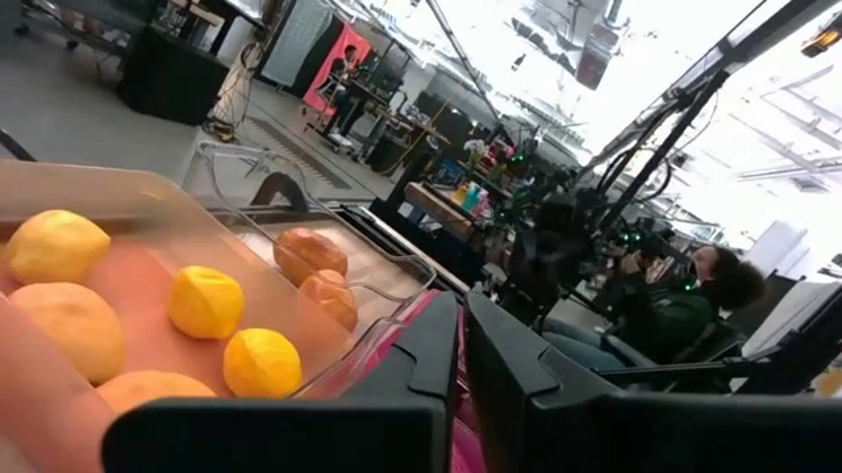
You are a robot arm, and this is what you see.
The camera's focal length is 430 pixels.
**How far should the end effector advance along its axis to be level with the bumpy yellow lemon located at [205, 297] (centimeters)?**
Estimated 19.1 cm.

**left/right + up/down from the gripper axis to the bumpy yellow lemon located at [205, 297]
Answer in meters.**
The sideways and vertical offset from the gripper's axis to the bumpy yellow lemon located at [205, 297] is 0.177 m to the left and 0.096 m down.

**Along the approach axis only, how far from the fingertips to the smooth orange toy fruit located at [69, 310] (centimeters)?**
It's 10.4 cm.

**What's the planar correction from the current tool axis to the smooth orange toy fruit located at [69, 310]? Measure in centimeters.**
Shift 20.2 cm to the left and 5.8 cm down.

